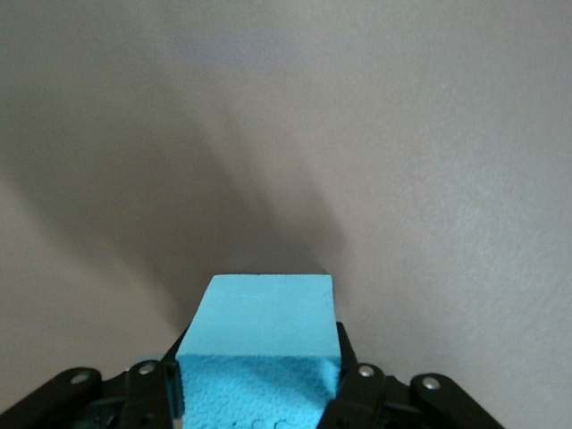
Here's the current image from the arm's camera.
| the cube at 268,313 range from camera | 139 mm. |
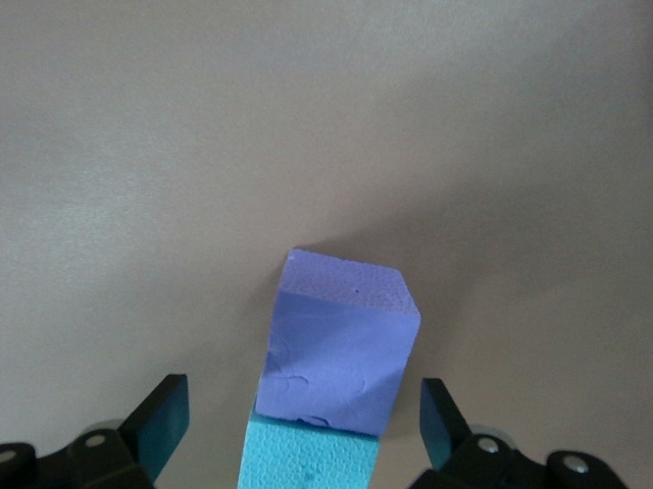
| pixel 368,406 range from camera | 166 mm. |
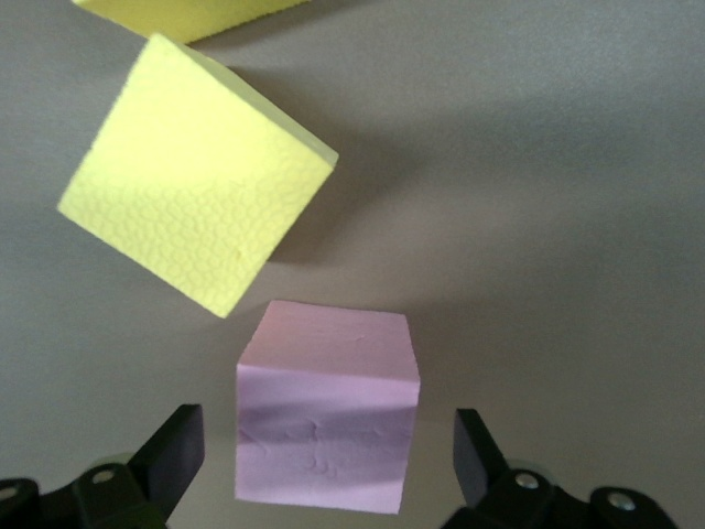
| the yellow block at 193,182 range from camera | 122 mm. |
